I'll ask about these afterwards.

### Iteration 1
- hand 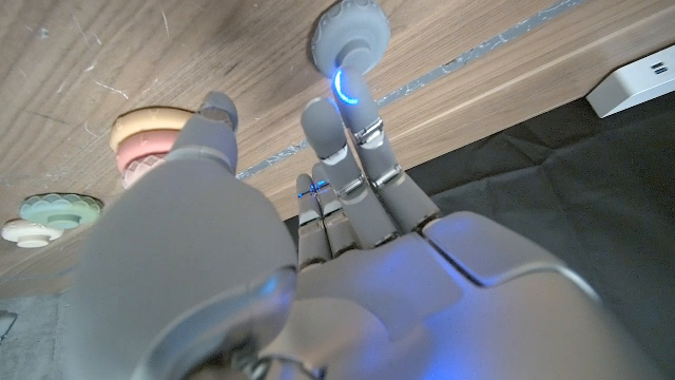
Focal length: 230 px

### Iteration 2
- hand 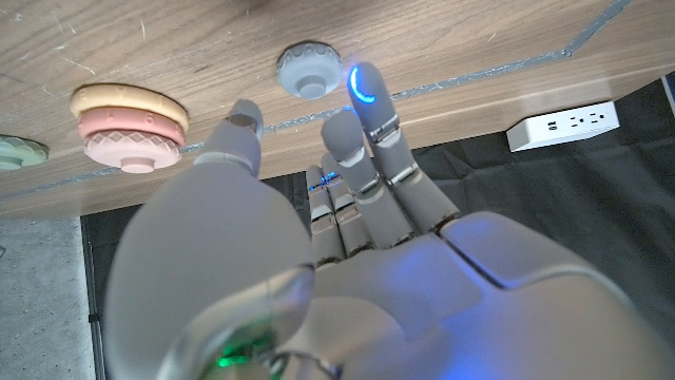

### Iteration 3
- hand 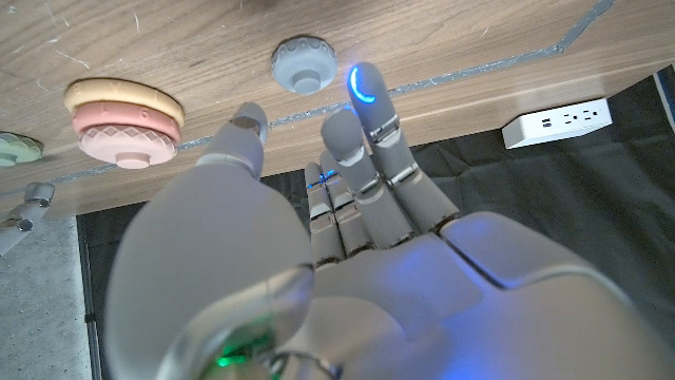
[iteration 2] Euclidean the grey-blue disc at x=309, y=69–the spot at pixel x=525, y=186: 516 mm

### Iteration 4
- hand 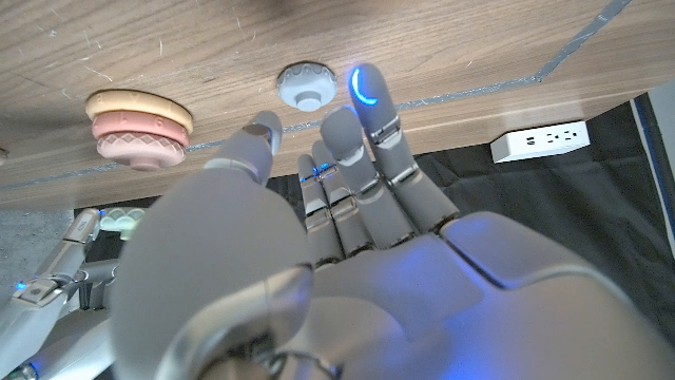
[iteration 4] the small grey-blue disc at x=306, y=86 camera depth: 222 mm
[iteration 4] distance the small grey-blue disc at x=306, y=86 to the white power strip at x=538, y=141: 485 mm
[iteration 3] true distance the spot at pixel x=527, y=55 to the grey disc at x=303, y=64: 254 mm
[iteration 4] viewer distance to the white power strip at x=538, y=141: 455 mm
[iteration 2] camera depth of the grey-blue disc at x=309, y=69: 198 mm
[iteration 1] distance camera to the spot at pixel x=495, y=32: 217 mm
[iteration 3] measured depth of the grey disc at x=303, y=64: 200 mm
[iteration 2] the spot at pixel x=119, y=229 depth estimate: 764 mm
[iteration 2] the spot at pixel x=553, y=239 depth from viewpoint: 469 mm
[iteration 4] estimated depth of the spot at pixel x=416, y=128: 399 mm
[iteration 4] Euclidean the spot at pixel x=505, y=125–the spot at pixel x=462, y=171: 130 mm
